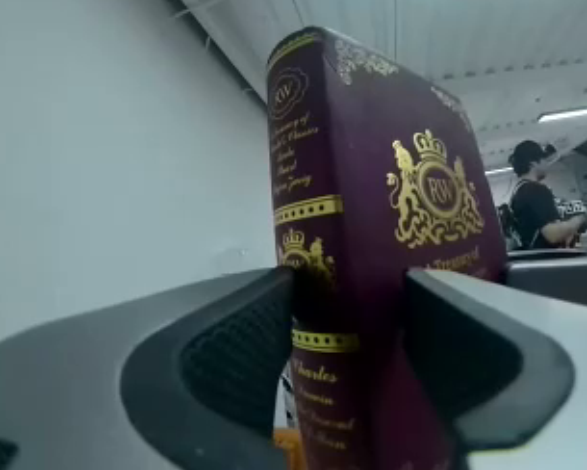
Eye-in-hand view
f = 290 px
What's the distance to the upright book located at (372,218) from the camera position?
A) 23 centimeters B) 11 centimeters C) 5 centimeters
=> B
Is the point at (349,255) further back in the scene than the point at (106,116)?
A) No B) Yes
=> A
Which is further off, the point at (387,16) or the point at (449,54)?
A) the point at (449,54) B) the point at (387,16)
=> A
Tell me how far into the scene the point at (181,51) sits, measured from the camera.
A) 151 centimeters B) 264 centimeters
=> A
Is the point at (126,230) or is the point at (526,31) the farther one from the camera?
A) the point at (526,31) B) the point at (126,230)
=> A
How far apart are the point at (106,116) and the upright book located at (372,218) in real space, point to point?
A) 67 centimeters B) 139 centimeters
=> B
